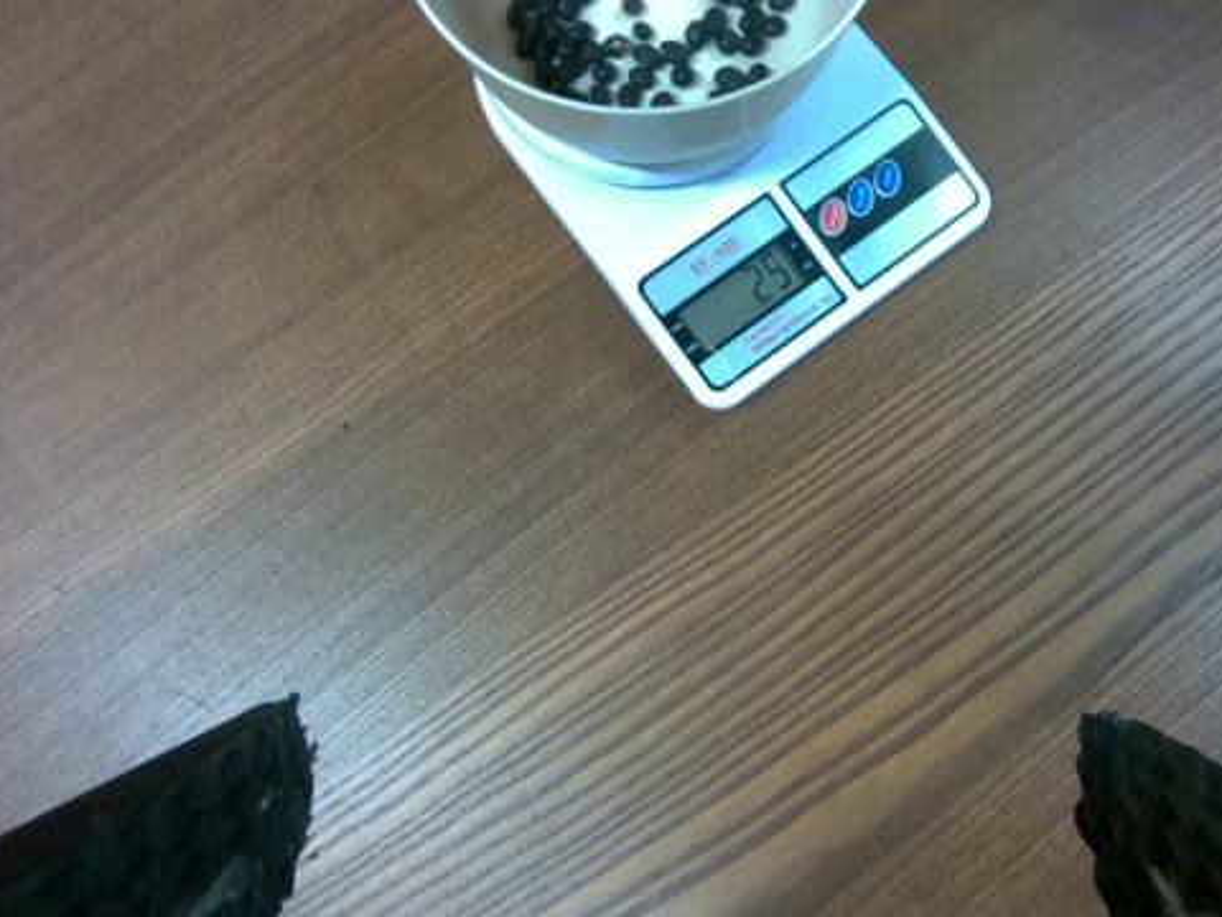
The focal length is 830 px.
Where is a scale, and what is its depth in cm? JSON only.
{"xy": [752, 245], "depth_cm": 33.3}
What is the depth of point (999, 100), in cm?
36.8
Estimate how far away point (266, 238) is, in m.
0.35
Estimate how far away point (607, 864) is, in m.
0.31
